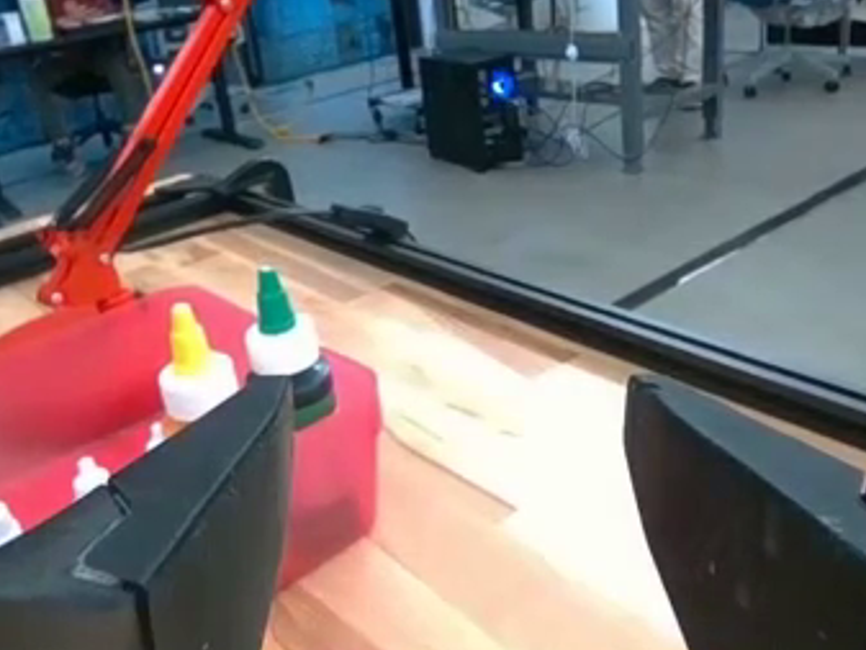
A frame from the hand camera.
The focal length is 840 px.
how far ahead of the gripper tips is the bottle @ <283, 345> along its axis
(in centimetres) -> Approx. 19.4 centimetres
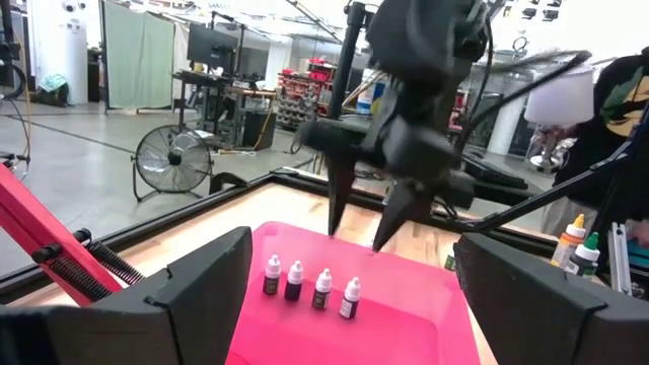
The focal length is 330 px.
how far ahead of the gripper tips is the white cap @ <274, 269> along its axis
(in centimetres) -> Approx. 26.9 centimetres
